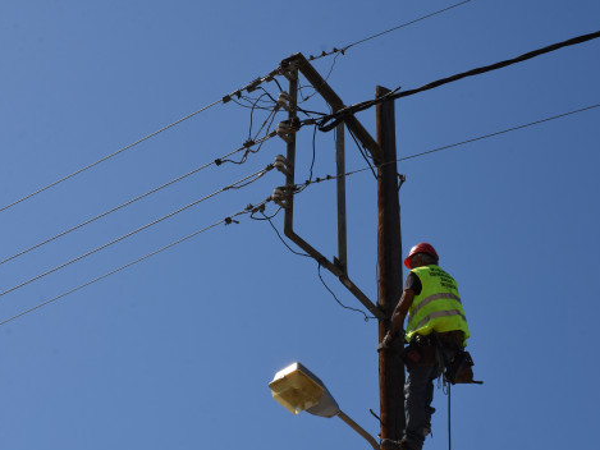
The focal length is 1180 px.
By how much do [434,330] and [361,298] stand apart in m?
0.65

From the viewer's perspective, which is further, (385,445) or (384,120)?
(384,120)

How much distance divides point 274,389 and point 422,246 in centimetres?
207

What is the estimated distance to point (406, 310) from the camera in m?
8.84

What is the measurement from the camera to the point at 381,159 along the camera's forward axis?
1004 centimetres

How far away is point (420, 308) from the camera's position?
888 centimetres

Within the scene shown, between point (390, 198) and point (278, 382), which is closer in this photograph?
point (278, 382)

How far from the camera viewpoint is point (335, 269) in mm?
9369

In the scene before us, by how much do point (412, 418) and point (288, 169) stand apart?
2.45 metres

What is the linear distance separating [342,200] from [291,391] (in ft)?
6.97

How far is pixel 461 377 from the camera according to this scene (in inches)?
353

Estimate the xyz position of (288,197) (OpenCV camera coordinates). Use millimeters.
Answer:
(-94, -223, 9582)

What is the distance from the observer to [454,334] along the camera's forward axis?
29.2ft

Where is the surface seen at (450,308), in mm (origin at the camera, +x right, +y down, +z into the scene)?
(1138, 632, 8870)

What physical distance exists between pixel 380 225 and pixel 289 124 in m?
1.20

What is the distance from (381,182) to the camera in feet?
32.4

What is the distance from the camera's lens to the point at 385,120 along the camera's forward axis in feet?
33.5

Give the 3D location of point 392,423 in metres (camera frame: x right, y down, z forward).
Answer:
(0.67, 1.44, 8.53)

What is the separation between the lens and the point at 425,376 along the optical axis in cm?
865

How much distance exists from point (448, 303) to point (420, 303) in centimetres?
21

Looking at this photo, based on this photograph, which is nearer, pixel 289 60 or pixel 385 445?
pixel 385 445
